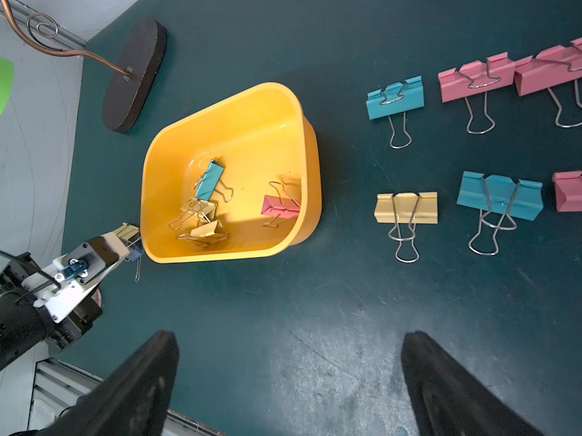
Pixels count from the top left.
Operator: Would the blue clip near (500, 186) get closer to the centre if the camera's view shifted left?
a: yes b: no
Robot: b
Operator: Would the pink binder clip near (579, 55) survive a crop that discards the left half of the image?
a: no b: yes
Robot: b
